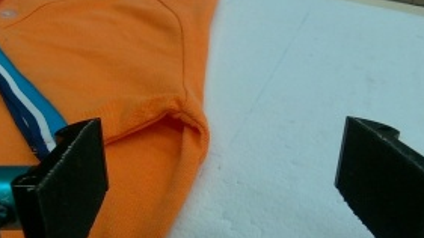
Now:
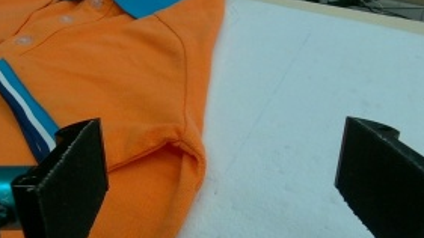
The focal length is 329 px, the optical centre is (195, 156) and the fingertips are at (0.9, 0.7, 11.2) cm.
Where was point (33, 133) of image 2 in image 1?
[19, 107]
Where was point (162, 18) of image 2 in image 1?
out of view
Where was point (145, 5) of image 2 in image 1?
out of view
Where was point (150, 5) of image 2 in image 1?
out of view
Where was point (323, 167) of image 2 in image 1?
[331, 141]
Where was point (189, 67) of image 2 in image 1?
[186, 42]
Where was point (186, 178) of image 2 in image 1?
[188, 151]
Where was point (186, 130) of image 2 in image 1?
[187, 101]
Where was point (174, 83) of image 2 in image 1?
[171, 58]
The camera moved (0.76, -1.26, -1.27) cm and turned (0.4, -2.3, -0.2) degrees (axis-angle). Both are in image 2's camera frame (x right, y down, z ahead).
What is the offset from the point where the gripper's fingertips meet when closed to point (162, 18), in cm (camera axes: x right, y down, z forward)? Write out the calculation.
Match in image 1: out of view, so can't triangulate
Depth by eye ≈ 30.3 cm
Right of the camera = (x − centre x) × depth ÷ focal length = (162 − 195) × 30.3 ÷ 329 = -3.0 cm
Down from the camera = (y − centre y) × depth ÷ focal length = (18 − 156) × 30.3 ÷ 329 = -12.7 cm
From the fingertips = (right, down, depth) − fingertips = (-3.0, -12.7, 30.3) − (0.9, 0.7, 11.2) = (-3.9, -13.4, 19.1) cm
If I closed now, would that point be between the fingertips? no
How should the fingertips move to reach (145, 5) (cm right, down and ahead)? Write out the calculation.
Match in image 1: out of view, so can't triangulate
Depth by eye ≈ 31.8 cm
Right of the camera = (x − centre x) × depth ÷ focal length = (145 − 195) × 31.8 ÷ 329 = -4.8 cm
Down from the camera = (y − centre y) × depth ÷ focal length = (5 − 156) × 31.8 ÷ 329 = -14.6 cm
From the fingertips = (right, down, depth) − fingertips = (-4.8, -14.6, 31.8) − (0.9, 0.7, 11.2) = (-5.7, -15.3, 20.6) cm
If I closed now, would that point be between the fingertips? no
